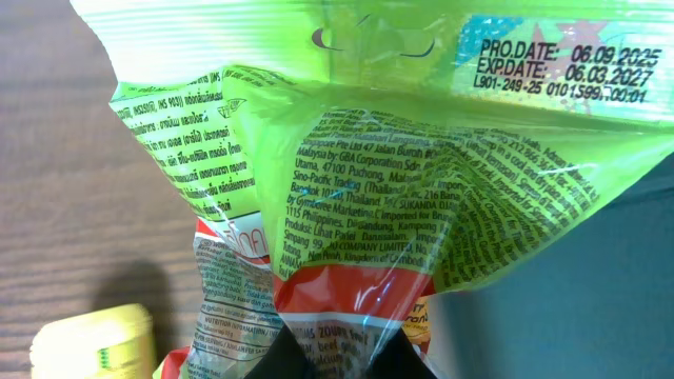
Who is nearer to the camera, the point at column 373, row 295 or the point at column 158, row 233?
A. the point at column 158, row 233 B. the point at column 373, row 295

B

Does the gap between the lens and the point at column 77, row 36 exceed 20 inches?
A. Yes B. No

B

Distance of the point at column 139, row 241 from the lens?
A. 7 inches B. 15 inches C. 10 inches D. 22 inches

C

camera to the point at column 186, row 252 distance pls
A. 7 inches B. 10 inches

B

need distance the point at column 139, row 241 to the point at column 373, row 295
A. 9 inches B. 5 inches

A

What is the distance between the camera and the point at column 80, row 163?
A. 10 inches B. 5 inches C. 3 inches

A

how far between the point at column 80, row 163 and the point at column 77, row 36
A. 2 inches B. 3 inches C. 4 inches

C

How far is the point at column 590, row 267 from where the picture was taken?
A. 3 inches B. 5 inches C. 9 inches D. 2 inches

C

